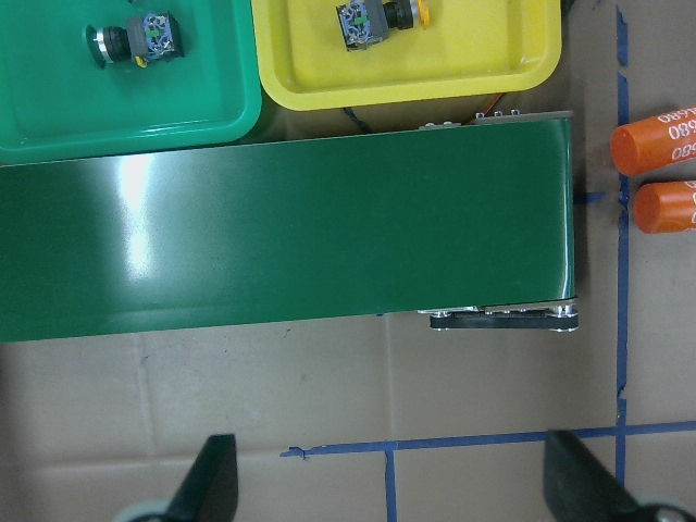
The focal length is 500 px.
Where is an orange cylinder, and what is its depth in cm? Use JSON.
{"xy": [663, 206], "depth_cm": 45.3}
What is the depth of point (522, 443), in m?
0.519
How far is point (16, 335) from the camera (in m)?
0.426
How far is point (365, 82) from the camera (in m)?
0.465
